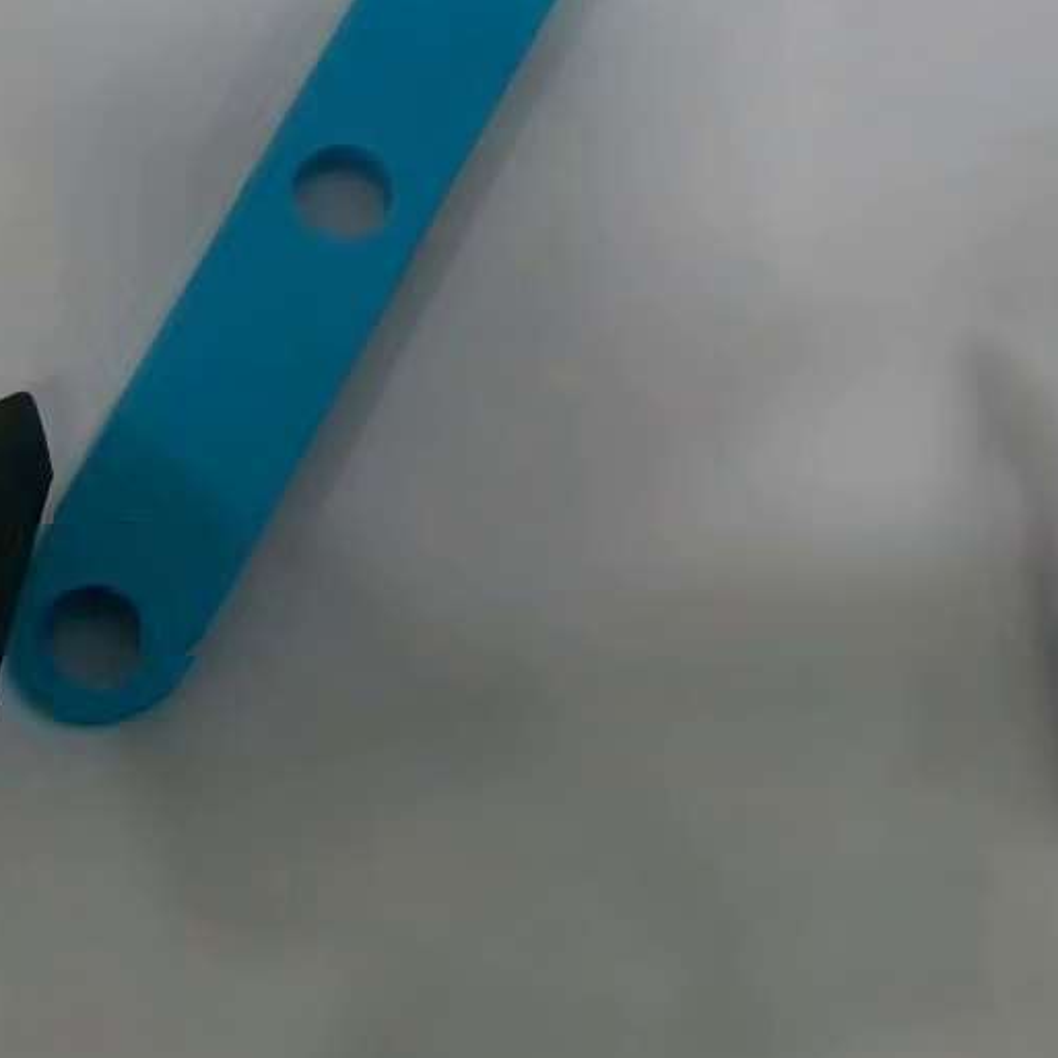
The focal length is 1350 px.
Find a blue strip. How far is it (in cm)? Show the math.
Position in the image: (207, 436)
Endpoints: (244, 189), (399, 275)
Size in the image = sqrt((399 - 244)**2 + (275 - 189)**2) = 177 px
Actual size ~ 1.8 cm
Distance from the camera = focal length * actual size / size in the image = 1350 * 1.8 / 177 = 13.7 cm
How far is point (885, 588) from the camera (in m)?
0.15
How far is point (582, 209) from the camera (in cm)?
15.3
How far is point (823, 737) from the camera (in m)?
0.15
